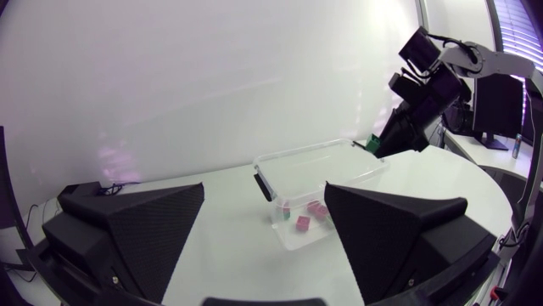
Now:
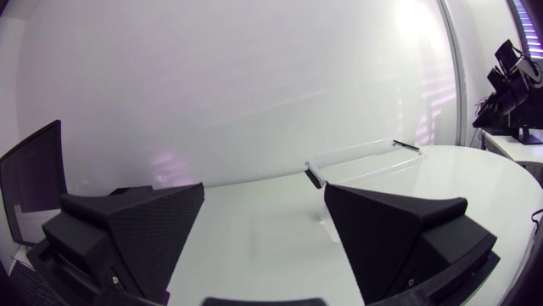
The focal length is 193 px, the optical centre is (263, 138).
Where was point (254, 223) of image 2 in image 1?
[203, 226]
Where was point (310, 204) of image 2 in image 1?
[259, 205]
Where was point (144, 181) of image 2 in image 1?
[93, 176]
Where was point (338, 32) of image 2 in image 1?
[302, 17]
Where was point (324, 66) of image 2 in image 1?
[282, 52]
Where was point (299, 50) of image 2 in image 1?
[255, 33]
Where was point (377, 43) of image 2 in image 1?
[342, 32]
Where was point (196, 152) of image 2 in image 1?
[141, 144]
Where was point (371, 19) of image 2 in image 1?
[339, 7]
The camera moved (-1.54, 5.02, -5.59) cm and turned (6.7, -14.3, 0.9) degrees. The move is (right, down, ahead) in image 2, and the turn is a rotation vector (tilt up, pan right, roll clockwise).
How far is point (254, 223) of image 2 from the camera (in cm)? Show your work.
In image 1: (203, 226)
Lens distortion: too large to triangulate
Estimated depth: about 52.1 cm
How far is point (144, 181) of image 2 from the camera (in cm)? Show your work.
In image 1: (93, 176)
Lens distortion: too large to triangulate
Estimated depth: about 81.5 cm
